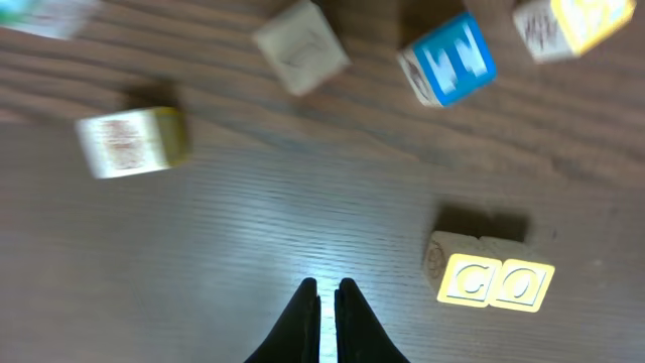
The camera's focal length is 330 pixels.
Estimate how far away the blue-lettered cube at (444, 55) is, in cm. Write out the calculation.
Physical size: about 3.3 cm
Endpoints: (431, 32), (467, 94)
Apparent size = sqrt((467 - 431)^2 + (94 - 32)^2) = 72 px
Depth = focal length * physical size / apparent size = 330 * 3.3 / 72 = 15.1 cm
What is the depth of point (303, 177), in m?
0.19
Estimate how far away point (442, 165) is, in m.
0.19
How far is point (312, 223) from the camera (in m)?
0.20
